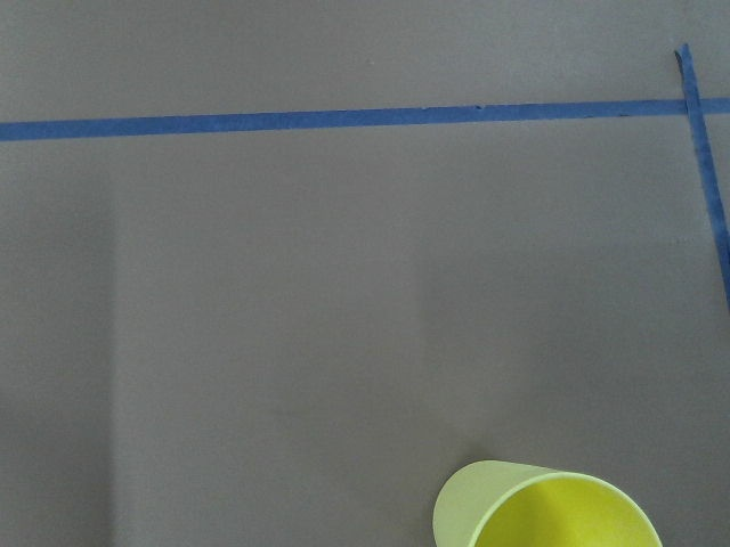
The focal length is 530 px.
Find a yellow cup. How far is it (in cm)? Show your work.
Position in the image: (559, 517)
Endpoints: (436, 504), (635, 504)
Apparent size = 635 - 436 = 199 px
Physical size ≈ 8.6 cm
Distance = focal length * physical size / apparent size = 530 * 8.6 / 199 = 22.9 cm
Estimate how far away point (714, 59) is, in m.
0.321
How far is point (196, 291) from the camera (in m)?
0.264
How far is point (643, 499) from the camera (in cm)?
27.3
